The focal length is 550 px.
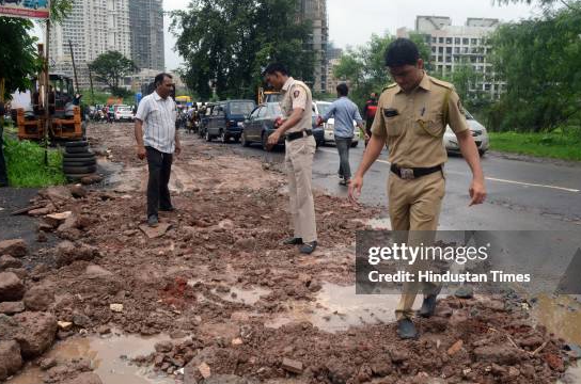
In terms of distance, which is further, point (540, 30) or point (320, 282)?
point (540, 30)

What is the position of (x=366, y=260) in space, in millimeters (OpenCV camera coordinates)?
(770, 694, 5579)

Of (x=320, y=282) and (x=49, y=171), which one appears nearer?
(x=320, y=282)

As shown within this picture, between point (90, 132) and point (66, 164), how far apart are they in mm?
21648

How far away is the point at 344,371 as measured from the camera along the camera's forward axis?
10.6 ft

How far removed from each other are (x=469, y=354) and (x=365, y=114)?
1474cm

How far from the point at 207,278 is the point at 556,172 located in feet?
34.4

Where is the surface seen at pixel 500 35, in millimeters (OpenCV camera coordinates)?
(7306, -5447, 19198)

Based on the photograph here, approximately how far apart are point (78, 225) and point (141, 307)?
2822 mm

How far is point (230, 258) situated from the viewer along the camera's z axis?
18.6 feet

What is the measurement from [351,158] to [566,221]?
8614mm

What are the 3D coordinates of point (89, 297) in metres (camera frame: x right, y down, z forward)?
(-1.60, 0.84, 4.43)

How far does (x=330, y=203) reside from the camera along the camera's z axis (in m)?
8.74

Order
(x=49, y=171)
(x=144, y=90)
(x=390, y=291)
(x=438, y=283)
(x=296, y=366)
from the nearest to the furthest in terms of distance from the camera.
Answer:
(x=296, y=366), (x=438, y=283), (x=390, y=291), (x=49, y=171), (x=144, y=90)

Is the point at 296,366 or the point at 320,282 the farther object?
the point at 320,282

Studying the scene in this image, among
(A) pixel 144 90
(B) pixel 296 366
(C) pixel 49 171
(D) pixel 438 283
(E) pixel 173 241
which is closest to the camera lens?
(B) pixel 296 366

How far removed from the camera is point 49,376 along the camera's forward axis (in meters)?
3.35

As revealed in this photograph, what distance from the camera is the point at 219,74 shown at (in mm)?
43072

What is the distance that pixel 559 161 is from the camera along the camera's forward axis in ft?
50.5

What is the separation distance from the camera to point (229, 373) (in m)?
3.32

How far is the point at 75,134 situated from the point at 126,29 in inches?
2092

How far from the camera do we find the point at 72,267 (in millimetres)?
5170

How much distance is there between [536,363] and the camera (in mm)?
3369
